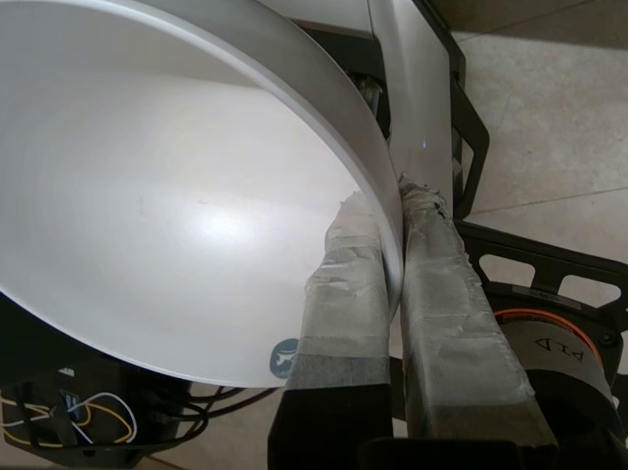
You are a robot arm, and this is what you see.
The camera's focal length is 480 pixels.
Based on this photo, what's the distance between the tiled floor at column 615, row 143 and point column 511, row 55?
24.4 cm
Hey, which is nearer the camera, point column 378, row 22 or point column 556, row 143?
Point column 378, row 22
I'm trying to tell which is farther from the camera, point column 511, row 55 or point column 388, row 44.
Point column 511, row 55
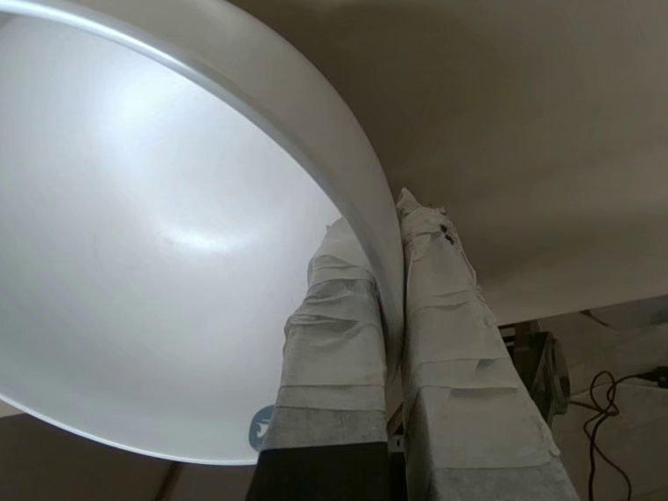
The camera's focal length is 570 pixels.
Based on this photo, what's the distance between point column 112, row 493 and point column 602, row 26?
129.8 cm
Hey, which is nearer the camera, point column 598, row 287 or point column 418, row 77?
Point column 418, row 77
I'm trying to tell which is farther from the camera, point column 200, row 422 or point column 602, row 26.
Point column 200, row 422
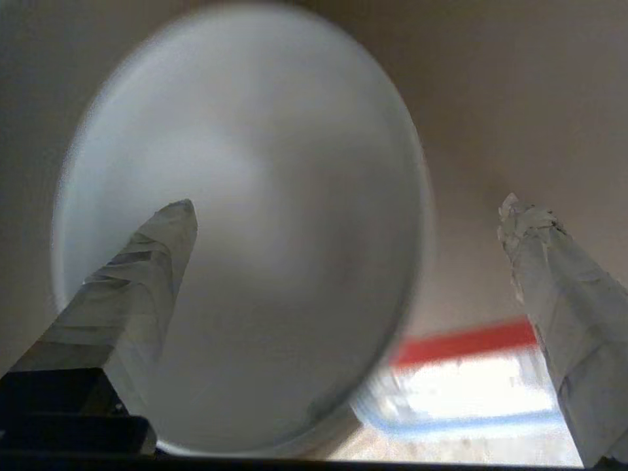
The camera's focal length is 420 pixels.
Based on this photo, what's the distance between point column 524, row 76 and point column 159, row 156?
13.0 cm
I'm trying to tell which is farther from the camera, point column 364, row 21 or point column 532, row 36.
Point column 364, row 21
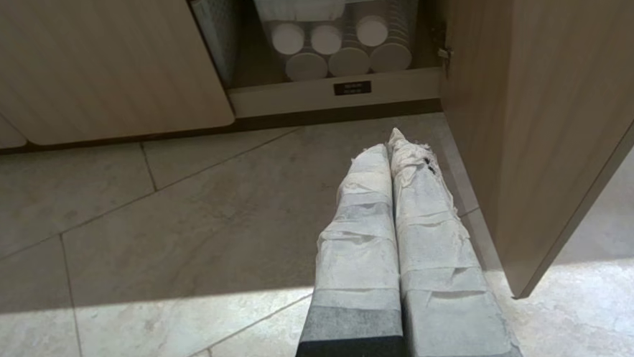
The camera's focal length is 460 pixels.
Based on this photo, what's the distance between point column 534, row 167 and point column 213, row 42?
60.4 cm
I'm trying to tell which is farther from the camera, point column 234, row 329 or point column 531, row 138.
Point column 234, row 329
